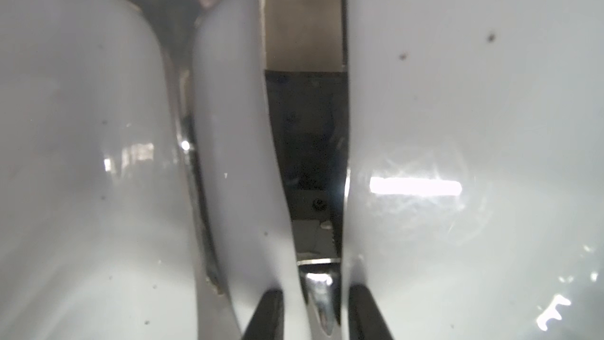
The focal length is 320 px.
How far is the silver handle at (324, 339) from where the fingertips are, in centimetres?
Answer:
1.7
